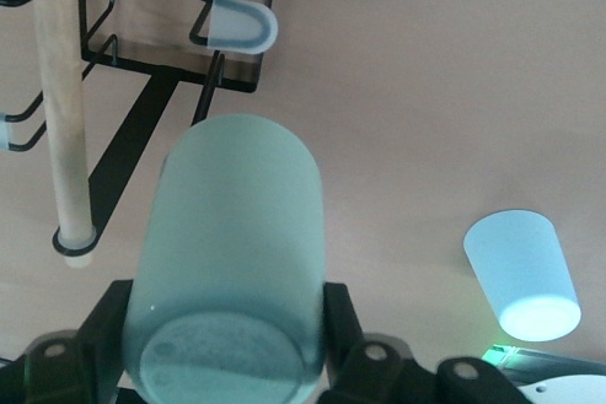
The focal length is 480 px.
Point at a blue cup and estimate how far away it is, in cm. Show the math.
Location: (524, 275)
Endpoints: (485, 293), (564, 259)
Size in the image = √((564 - 485)² + (293 - 259)²) = 86 px
True size ≈ 6.7 cm
Distance from the camera = focal length × true size / size in the image = 480 × 6.7 / 86 = 37.4 cm
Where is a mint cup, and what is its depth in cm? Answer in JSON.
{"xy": [229, 278], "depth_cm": 12.1}
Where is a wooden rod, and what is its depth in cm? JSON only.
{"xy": [58, 44], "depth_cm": 15.1}
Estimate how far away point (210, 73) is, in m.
0.30
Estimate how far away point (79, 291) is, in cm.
53.9
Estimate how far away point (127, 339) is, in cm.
12.5
